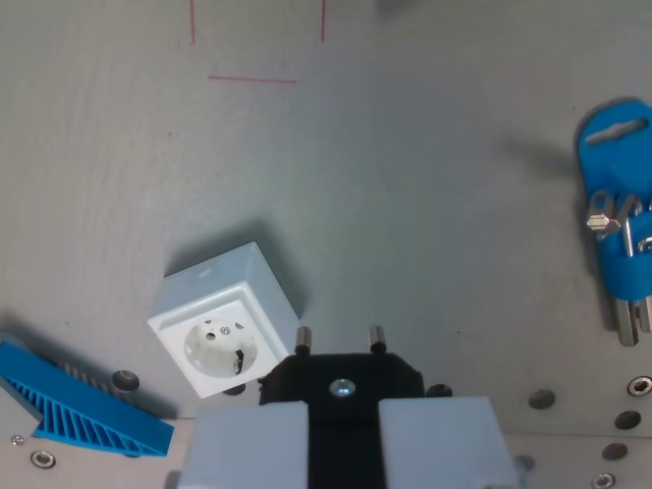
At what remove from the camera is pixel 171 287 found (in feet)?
1.179

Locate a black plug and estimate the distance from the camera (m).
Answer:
(341, 377), 0.117 m

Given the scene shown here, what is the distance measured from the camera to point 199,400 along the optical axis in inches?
16.62

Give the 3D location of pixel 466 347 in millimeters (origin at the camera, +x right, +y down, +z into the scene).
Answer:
(89, 64, 402)

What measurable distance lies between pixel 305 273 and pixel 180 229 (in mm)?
77

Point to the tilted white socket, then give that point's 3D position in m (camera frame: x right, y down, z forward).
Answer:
(225, 321), at (-0.058, 0.041, 0.353)

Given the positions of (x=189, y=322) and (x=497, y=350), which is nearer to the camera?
(x=189, y=322)

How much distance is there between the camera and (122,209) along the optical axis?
1.172 ft

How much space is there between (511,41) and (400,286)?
5.91 inches

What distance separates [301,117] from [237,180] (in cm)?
5.1

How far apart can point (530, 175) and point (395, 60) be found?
0.326 ft

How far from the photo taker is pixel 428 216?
358mm

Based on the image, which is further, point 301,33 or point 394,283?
point 394,283

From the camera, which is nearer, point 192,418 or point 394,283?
point 394,283

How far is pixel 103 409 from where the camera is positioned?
39.8 centimetres

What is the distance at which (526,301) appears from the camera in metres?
0.385

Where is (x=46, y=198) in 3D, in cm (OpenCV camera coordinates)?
(-15.8, -2.8, 35.4)

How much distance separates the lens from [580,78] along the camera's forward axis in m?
0.325

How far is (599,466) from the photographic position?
0.451 m
